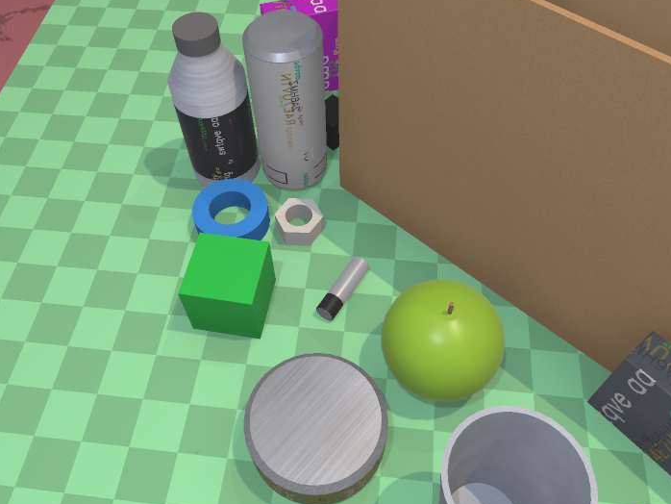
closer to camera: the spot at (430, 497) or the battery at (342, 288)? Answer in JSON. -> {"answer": "spot at (430, 497)"}
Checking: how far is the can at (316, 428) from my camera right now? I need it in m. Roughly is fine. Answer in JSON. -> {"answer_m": 0.36}
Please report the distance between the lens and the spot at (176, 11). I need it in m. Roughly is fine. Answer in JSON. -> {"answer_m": 0.64}
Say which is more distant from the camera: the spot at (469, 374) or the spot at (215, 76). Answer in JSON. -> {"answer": "spot at (215, 76)"}
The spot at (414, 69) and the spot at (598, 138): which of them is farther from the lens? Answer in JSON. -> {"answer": "spot at (414, 69)"}
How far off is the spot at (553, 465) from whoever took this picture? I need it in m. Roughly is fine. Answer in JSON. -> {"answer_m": 0.32}
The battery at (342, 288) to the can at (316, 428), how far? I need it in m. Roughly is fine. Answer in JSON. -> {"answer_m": 0.11}
